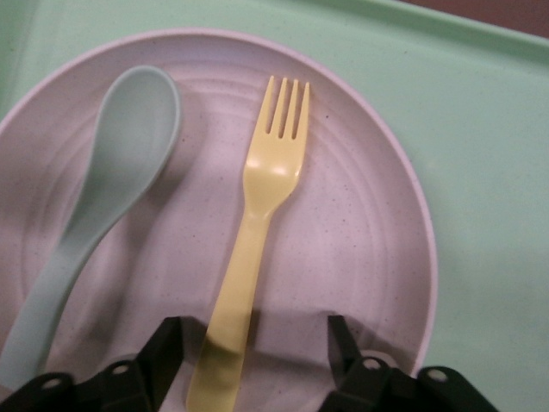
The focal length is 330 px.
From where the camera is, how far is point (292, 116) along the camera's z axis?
0.144m

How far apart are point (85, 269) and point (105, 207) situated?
0.131 feet

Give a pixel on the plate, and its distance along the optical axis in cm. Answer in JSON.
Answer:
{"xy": [360, 223], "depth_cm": 15.0}

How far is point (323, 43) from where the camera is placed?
0.513ft

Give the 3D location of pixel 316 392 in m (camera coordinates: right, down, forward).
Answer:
(0.019, 0.085, 0.151)

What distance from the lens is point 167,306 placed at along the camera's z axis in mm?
156

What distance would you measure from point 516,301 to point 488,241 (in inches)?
1.17

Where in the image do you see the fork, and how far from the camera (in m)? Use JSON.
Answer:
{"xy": [257, 232], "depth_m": 0.147}

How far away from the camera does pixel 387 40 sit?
154mm

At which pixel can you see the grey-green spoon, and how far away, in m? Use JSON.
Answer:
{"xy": [102, 197], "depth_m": 0.141}

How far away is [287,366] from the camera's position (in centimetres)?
15.3

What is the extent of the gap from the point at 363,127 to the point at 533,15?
10.0 cm

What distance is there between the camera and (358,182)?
148mm

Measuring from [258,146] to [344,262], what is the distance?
0.065 meters

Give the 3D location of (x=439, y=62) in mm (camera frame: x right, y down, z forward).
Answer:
(76, -66, 152)

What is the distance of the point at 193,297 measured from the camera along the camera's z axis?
0.156 meters

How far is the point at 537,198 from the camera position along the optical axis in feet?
0.488
